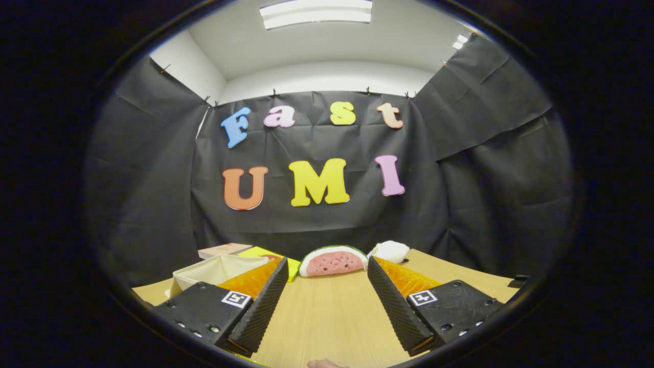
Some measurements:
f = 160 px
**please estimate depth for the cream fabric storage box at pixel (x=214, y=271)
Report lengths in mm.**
About 360 mm.

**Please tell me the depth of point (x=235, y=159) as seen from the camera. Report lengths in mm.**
About 1016 mm.

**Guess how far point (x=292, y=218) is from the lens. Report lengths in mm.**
About 951 mm.

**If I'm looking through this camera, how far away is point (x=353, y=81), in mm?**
About 1313 mm.

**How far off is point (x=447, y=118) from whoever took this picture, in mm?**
About 858 mm.

